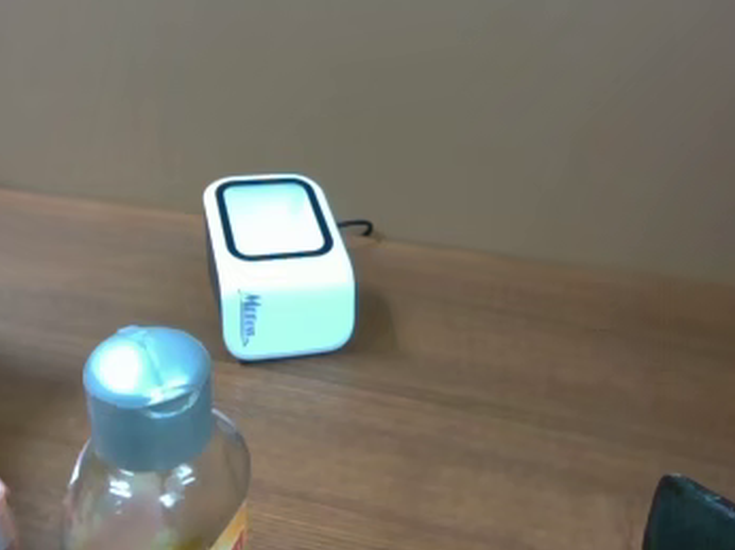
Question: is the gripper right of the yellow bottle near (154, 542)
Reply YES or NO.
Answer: YES

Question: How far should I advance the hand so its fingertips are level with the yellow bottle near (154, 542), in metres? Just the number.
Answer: 0.057

